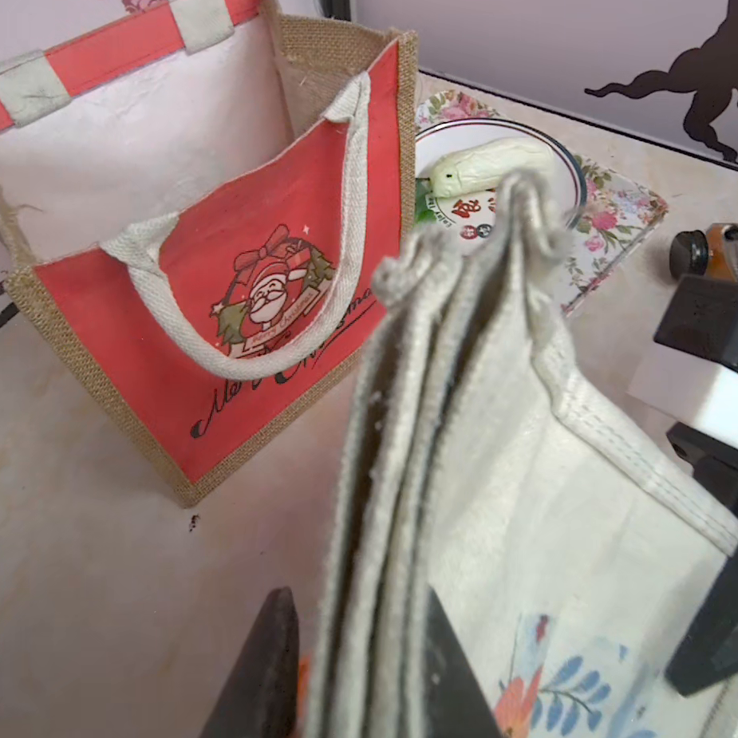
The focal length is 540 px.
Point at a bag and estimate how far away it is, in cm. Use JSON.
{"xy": [205, 137], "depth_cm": 43.2}
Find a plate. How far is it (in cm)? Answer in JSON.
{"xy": [466, 214], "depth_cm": 55.0}
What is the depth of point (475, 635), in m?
0.14
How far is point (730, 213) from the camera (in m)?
0.53
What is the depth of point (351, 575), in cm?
7.5
